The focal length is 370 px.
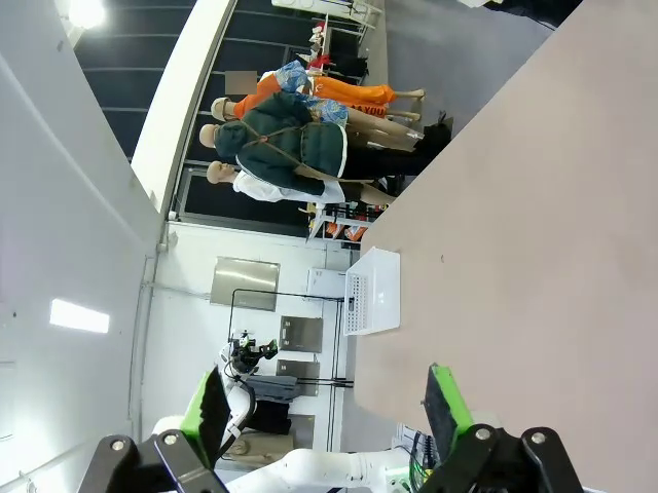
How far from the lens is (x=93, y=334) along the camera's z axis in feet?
8.49

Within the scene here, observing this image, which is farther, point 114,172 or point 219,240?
point 219,240

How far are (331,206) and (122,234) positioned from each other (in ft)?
6.31

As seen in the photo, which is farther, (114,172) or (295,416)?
(295,416)

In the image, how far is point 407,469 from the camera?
3.113ft

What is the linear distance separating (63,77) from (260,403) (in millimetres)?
3561

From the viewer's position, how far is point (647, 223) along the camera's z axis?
0.28 metres

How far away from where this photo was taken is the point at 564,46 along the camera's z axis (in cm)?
38.5

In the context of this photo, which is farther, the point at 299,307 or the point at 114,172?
the point at 299,307

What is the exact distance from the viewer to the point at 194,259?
4.20m

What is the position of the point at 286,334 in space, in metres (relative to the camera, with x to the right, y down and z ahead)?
(-0.492, 0.838, 4.194)

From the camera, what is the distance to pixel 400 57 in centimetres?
347.8

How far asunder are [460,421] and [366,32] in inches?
239.92

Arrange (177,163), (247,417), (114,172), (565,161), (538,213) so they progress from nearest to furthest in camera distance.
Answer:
(565,161), (538,213), (247,417), (114,172), (177,163)

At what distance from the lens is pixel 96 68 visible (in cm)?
374.0

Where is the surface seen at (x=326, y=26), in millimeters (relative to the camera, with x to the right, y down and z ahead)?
(-45, -3477, 4784)

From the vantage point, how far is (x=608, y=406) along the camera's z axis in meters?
0.30

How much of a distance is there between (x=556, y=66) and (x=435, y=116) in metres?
2.44

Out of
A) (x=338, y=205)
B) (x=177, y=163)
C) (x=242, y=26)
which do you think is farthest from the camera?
(x=242, y=26)

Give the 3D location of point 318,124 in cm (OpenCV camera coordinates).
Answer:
(-6.8, -82.2, 215.8)

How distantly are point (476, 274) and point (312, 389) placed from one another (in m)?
3.88

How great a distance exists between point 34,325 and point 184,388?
2.38m

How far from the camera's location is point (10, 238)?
4.634 feet
